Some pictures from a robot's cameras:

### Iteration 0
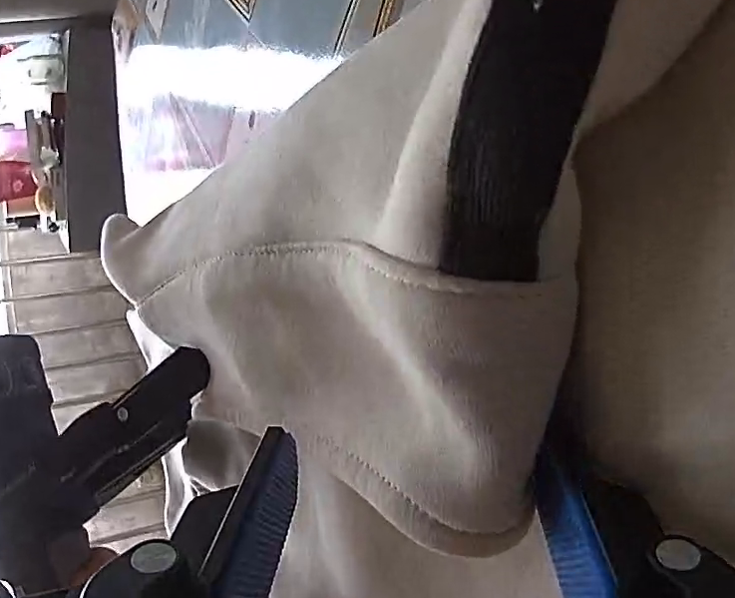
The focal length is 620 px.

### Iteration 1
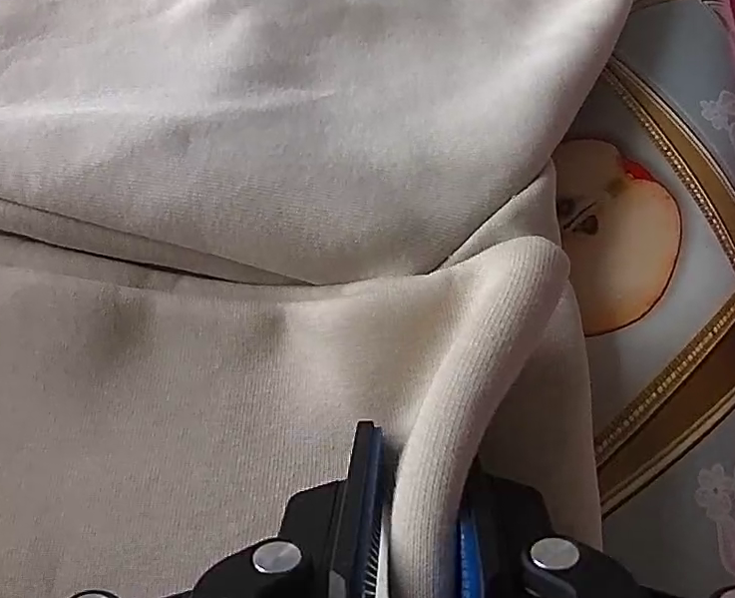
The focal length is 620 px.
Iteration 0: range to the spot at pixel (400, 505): 12.4 centimetres.
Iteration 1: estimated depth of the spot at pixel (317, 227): 13.9 centimetres.
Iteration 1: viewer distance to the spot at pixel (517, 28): 19.2 centimetres.
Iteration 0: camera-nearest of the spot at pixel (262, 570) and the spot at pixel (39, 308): The spot at pixel (262, 570).
